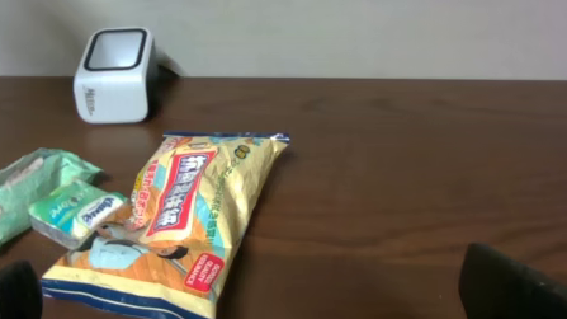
Is the camera more than 1000 mm away from the point at [237, 79]? Yes or no?
Answer: no
Where along the depth axis is the point at [37, 220], counting from the camera in mm? Roughly is fine.
Answer: Somewhere near 310 mm.
Measure the point at [83, 109] to the point at [37, 220], straight line. [mm] Roughly is fine.
Answer: approx 200 mm
depth from camera for the point at [100, 34]
[mm] Roughly is fine.
Answer: The depth is 497 mm.
